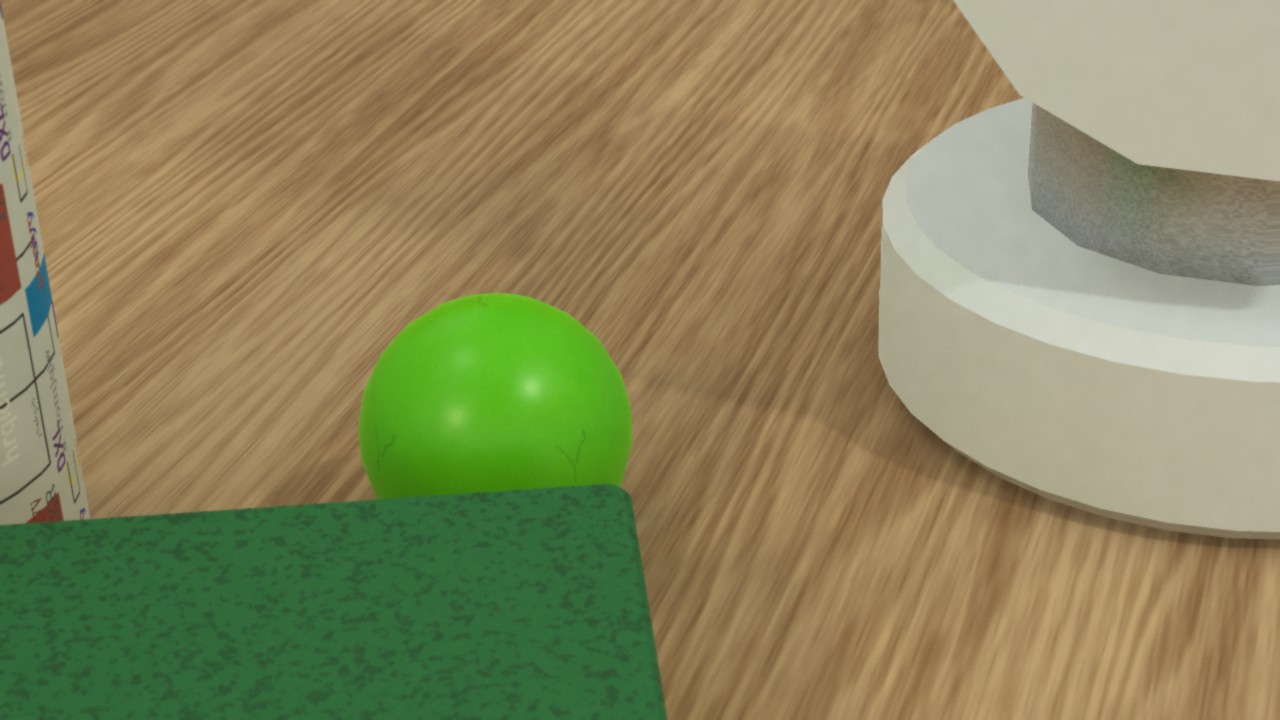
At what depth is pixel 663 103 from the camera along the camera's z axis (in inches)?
20.37

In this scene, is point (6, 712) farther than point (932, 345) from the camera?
No

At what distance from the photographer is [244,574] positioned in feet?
0.912

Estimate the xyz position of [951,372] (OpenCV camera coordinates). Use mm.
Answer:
(52, 2, 356)

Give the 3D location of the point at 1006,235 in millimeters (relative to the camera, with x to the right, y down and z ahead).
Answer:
(63, -21, 363)

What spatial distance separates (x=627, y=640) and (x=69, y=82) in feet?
1.084

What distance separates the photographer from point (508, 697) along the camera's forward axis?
9.97 inches

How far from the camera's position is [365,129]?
1.664 ft

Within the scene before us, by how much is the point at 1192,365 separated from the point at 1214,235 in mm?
27

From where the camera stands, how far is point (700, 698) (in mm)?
308

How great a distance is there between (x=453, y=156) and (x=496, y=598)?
0.768 feet

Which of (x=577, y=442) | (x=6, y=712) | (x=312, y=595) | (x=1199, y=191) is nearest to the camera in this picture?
(x=6, y=712)

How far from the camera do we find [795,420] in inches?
14.92

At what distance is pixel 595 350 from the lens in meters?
0.328

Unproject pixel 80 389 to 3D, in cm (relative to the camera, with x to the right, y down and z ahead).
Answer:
(-10.5, 0.6, 39.6)

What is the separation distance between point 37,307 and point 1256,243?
0.190 metres

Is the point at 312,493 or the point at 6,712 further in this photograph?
the point at 312,493

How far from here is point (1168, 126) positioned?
1.052 feet

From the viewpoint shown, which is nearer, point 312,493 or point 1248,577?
point 1248,577

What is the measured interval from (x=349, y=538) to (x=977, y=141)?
0.550 feet

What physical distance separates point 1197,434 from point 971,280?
0.045 m

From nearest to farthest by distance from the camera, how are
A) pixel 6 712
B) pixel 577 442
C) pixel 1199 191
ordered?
1. pixel 6 712
2. pixel 577 442
3. pixel 1199 191

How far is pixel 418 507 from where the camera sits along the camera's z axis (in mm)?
291
